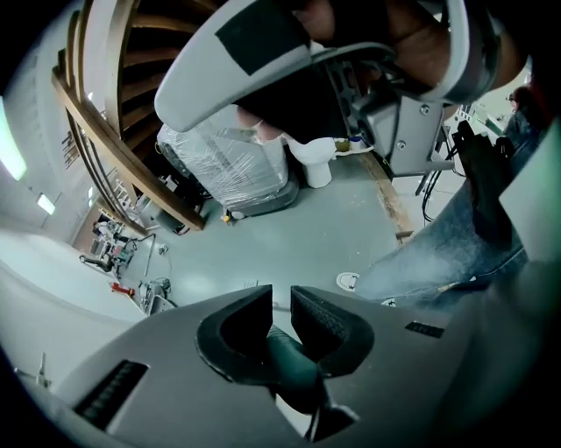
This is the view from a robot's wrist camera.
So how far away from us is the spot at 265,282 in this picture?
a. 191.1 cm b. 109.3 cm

b.

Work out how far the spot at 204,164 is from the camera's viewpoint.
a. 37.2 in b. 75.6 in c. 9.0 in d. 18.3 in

a.

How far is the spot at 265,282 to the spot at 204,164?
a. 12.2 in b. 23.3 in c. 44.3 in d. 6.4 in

c.

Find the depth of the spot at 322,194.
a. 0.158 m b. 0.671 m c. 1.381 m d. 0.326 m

c.

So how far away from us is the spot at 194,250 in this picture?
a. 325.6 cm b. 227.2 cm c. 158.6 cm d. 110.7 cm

c.

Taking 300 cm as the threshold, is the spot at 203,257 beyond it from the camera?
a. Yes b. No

b.

